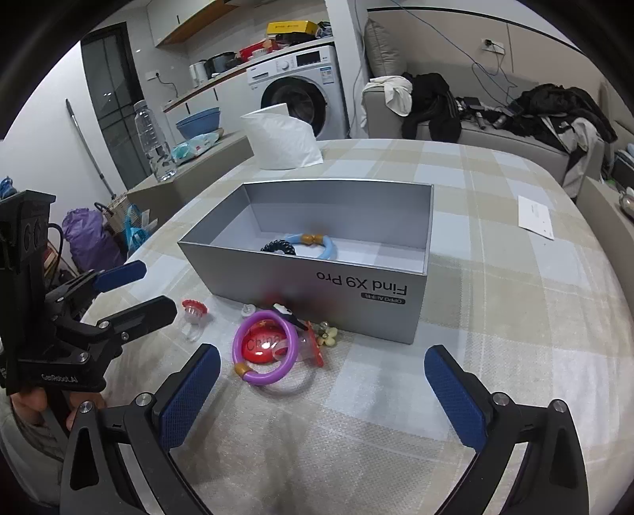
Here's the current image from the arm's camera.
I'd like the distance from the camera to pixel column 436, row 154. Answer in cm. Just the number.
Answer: 37.2
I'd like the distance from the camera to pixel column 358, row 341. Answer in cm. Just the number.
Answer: 15.6
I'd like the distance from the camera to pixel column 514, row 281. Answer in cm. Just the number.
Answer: 15.9
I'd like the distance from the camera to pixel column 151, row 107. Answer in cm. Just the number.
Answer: 142.5
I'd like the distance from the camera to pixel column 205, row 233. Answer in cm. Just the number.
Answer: 19.6
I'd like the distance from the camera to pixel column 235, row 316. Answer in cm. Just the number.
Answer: 19.0
